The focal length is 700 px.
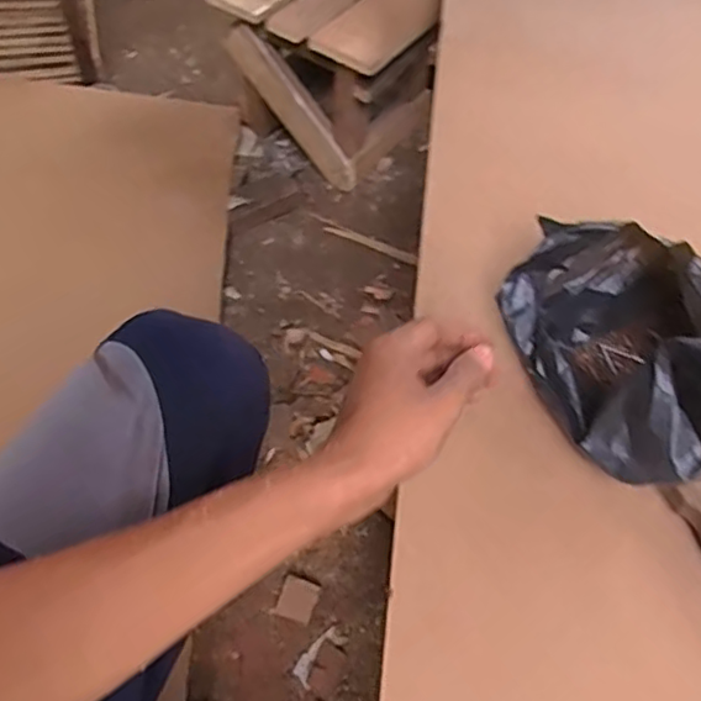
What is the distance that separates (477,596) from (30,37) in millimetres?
1299

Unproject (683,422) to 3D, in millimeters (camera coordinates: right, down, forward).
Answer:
(221, 48, 467)

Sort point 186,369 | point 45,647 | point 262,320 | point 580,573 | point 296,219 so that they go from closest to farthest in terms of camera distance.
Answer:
point 45,647 < point 186,369 < point 580,573 < point 262,320 < point 296,219

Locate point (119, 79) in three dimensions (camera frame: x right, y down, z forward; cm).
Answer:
(-42.9, -50.3, 129.1)

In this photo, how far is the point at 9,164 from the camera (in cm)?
106.0

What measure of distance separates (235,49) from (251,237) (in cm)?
29.8

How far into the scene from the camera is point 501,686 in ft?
1.50

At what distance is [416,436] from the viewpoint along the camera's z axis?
38.7 centimetres

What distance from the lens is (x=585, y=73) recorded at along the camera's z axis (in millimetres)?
782

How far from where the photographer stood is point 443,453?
1.733 ft

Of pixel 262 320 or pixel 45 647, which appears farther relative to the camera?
pixel 262 320

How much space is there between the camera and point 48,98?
1.16 metres

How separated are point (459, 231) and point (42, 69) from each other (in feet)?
3.26

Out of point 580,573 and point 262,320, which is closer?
point 580,573

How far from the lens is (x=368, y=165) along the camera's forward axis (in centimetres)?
119.4

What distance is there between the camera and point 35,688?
0.32 meters

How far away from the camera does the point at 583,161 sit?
69.6 centimetres

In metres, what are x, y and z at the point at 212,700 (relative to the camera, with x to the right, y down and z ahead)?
(-0.141, 0.358, 0.734)

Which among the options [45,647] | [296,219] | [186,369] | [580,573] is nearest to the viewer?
[45,647]

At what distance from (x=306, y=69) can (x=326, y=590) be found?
90.6 cm

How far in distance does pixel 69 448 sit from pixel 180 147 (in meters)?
0.83

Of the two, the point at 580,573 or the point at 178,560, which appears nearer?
the point at 178,560

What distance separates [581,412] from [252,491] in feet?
0.93
